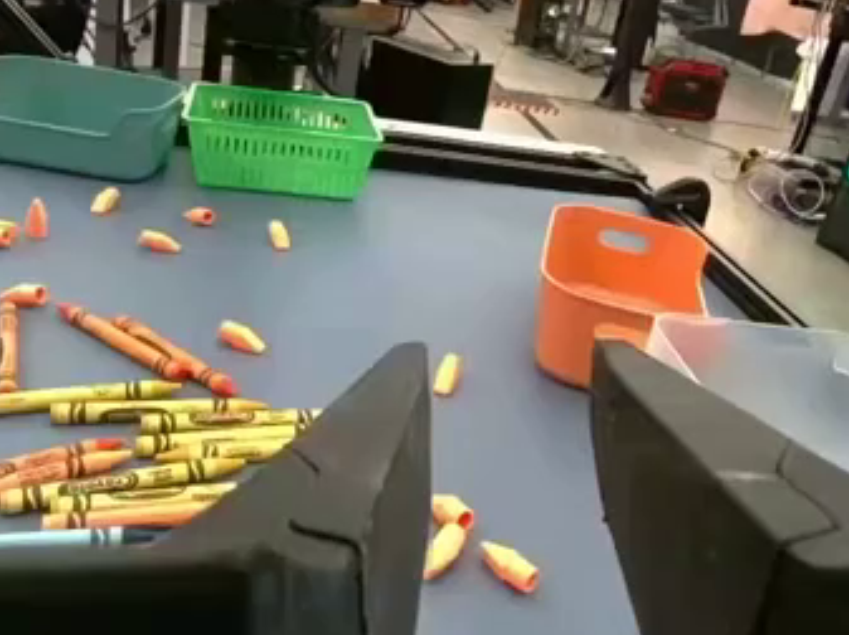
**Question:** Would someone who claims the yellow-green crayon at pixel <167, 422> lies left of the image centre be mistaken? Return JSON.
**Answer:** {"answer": "no"}

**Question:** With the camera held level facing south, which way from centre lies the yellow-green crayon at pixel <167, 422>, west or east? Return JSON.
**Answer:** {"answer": "east"}

